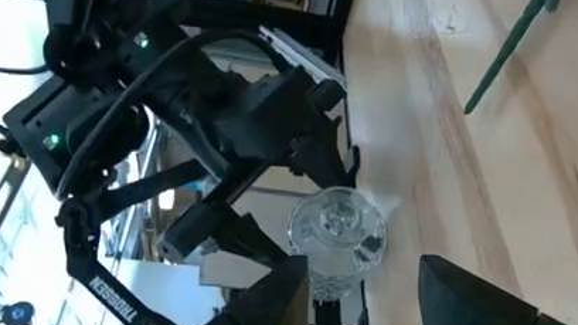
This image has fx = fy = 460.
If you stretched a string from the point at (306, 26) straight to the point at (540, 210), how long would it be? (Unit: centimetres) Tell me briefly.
Around 50.0 centimeters.
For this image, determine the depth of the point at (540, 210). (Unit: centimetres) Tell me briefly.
The depth is 15.1 centimeters.
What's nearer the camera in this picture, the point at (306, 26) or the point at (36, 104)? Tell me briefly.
The point at (36, 104), by the look of it.
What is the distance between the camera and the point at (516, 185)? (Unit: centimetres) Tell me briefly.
About 16.6 centimeters from the camera.
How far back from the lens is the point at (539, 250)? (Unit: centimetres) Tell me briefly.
Roughly 14.9 centimeters from the viewpoint.
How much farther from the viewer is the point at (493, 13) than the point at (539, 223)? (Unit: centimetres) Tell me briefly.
Around 4.4 centimeters deeper.
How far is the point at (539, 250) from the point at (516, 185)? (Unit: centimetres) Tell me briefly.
Best guess: 2.7 centimeters.
